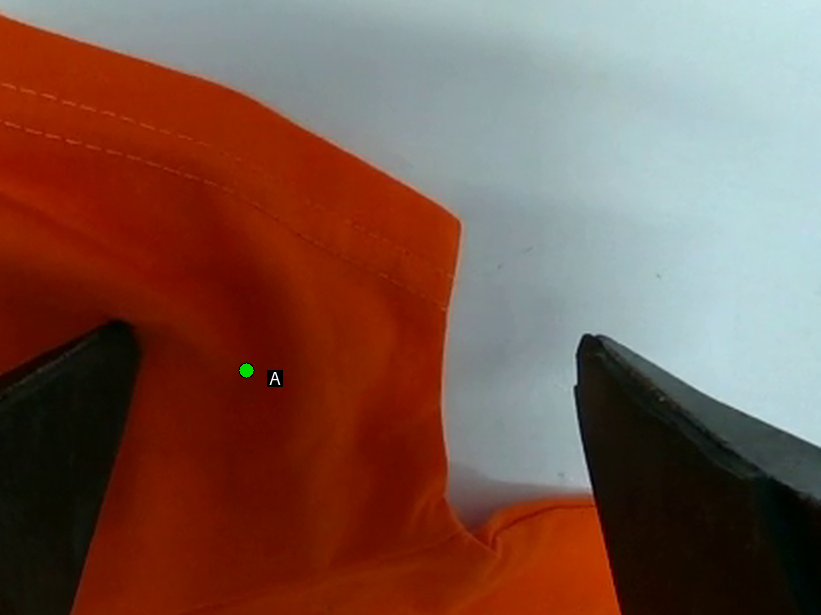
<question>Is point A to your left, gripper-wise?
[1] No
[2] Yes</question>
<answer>2</answer>
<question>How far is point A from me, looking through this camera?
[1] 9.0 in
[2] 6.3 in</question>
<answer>2</answer>
